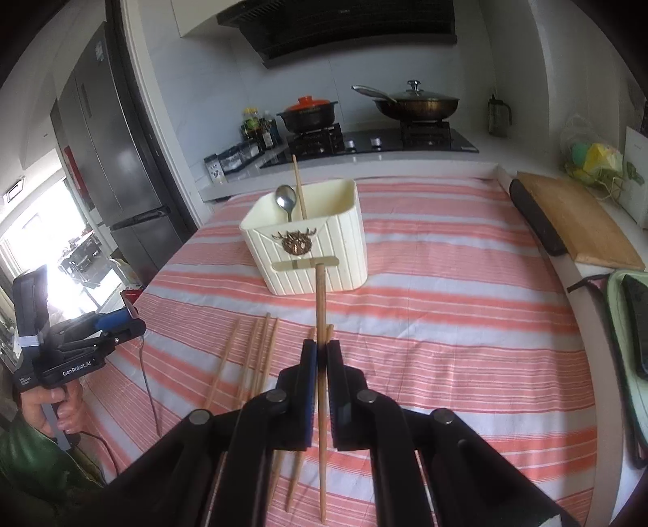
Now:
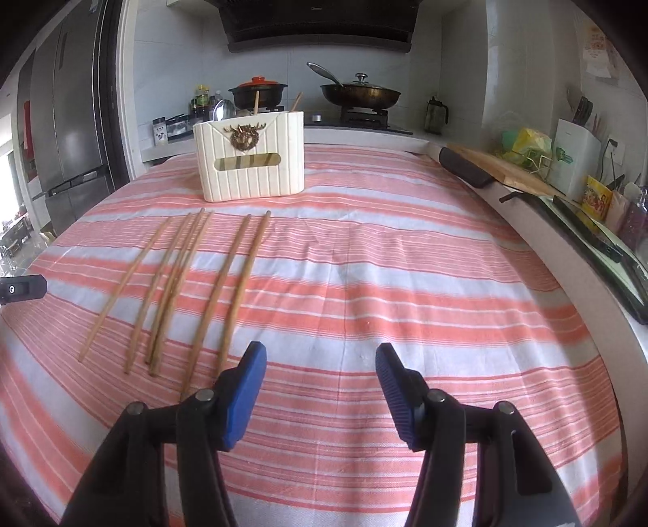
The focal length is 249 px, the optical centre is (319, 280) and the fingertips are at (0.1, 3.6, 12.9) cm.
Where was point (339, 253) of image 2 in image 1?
[392, 391]
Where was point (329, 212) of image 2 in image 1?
[390, 324]
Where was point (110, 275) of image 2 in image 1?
[195, 386]
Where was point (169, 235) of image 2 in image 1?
[241, 346]
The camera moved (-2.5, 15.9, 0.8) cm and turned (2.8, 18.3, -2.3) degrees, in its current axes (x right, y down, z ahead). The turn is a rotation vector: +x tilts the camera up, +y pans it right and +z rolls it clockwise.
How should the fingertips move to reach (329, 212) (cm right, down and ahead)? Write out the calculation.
Match in image 1: (390, 324)
Lens distortion: small
With the camera's turn undone = (390, 324) rotated by (-2.8, -18.3, 2.3) degrees = (307, 336)
Disparity in y = 336 - 212 = 124 px
Pixels from centre = 336 - 280 = 56 px
Depth = (focal length × move down - pixels from centre × move ahead) / disparity = (249 × 15.9 - 56 × 0.8) / 124 = (3959.1 - 44.8) / 124 = 3914.3 / 124 = 31.6 cm
Right of the camera ≈ 1.3 cm
Down from the camera ≈ -8.8 cm
From the fingertips = (right, down, depth) - fingertips = (1.3, -8.8, 31.6) - (0.1, 3.6, 12.9) = (1.2, -12.4, 18.7) cm
Between the fingers? no
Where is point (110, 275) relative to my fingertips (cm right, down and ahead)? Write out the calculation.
Match in image 1: (195, 386)
Lens distortion: too large to triangulate
Depth ≈ 21.0 cm
Right of the camera ≈ -24.0 cm
Down from the camera ≈ -0.5 cm
From the fingertips = (right, down, depth) - fingertips = (-24.0, -0.5, 21.0) - (0.1, 3.6, 12.9) = (-24.1, -4.1, 8.1) cm
Between the fingers? no
